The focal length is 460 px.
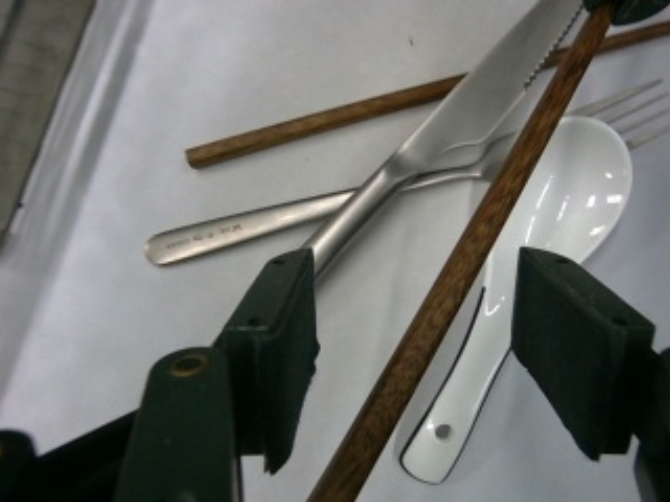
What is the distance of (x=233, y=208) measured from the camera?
0.591ft

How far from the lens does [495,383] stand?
0.514ft

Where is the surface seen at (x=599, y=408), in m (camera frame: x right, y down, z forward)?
(0.041, 0.024, 0.066)

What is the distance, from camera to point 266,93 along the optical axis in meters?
0.186

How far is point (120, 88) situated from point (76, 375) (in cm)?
11.4

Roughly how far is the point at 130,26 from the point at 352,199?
12.5cm

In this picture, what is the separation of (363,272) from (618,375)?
11.2 cm

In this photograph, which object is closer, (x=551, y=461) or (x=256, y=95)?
(x=551, y=461)

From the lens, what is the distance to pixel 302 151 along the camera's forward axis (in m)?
0.181

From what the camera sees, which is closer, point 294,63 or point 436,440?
point 436,440

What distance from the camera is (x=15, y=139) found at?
0.589 ft

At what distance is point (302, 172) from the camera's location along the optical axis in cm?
17.9

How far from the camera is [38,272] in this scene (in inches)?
7.30

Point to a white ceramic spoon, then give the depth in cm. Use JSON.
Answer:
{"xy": [564, 197], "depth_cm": 14.9}

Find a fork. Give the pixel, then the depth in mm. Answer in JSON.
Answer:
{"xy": [227, 229], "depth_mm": 177}

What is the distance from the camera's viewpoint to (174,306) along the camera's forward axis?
0.176 metres

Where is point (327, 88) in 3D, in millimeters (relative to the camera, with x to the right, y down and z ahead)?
(-3, -65, 184)

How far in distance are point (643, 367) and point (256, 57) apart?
178mm

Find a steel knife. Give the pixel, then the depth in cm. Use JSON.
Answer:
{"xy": [459, 116], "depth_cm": 15.9}

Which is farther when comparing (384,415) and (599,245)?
(599,245)
